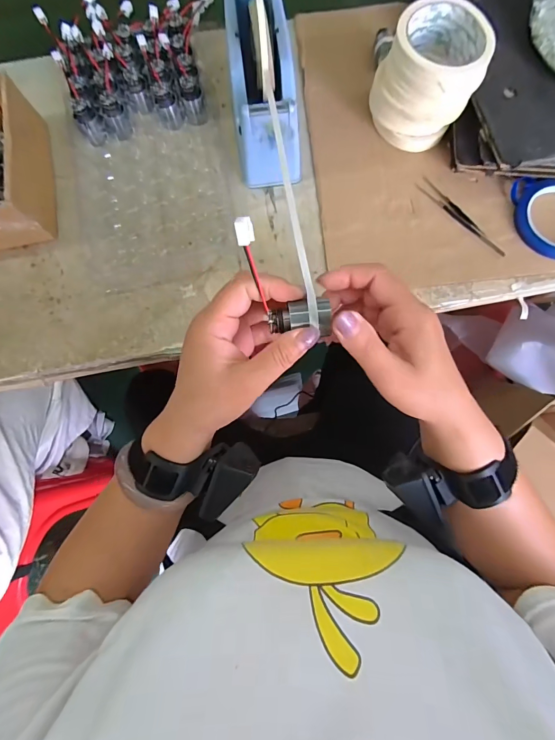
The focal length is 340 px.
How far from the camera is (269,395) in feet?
3.582

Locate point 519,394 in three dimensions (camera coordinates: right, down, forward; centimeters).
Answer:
(58.3, 5.7, 81.6)

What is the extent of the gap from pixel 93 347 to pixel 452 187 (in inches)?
18.28

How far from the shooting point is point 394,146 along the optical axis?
1.378 ft

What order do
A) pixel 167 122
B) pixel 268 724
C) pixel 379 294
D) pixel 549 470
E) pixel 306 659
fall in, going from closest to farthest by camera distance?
pixel 268 724
pixel 306 659
pixel 379 294
pixel 167 122
pixel 549 470

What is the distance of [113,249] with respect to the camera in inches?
15.64

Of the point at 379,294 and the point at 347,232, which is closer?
the point at 379,294

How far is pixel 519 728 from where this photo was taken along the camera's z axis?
0.155m

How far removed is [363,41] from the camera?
1.435ft

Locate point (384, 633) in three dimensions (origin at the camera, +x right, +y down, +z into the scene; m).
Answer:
(0.059, 0.145, 0.192)

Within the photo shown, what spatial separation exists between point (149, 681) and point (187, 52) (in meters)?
0.589

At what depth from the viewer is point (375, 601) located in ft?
0.677

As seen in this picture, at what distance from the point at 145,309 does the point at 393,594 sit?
0.354m

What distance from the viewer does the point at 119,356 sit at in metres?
0.389

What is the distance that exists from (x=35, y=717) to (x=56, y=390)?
0.558 metres

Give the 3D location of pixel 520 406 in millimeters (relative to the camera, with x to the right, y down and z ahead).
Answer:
(557, 82, 779)

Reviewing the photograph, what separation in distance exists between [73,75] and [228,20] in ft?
0.659

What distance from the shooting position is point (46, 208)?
1.320 ft

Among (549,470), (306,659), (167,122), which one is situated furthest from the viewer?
(549,470)

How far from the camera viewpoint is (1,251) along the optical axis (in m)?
0.413

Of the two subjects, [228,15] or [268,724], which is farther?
[228,15]

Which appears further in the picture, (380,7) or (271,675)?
(380,7)

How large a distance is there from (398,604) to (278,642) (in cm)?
7.2
